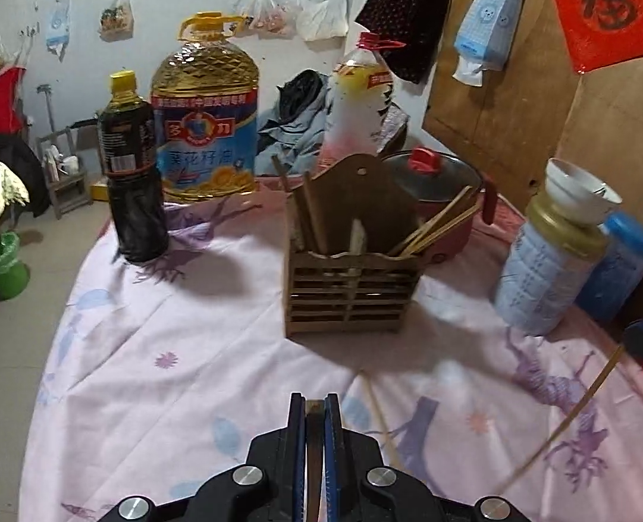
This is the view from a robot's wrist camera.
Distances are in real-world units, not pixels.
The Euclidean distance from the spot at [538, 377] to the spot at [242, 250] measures 45 centimetres.
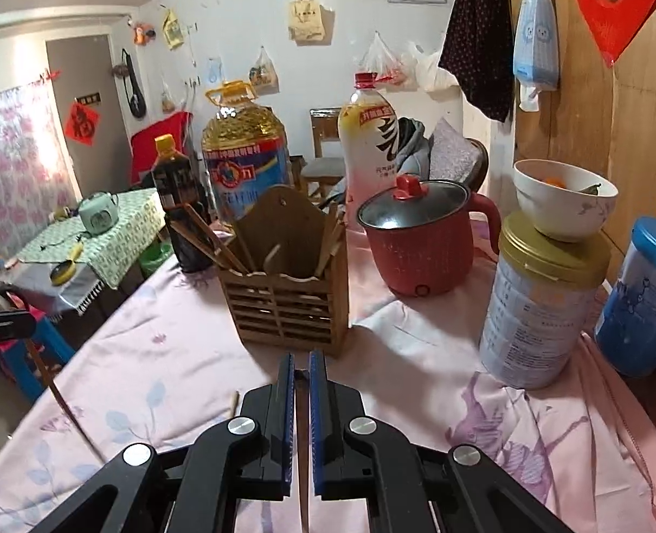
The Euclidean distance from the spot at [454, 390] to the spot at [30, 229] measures 266 centimetres.
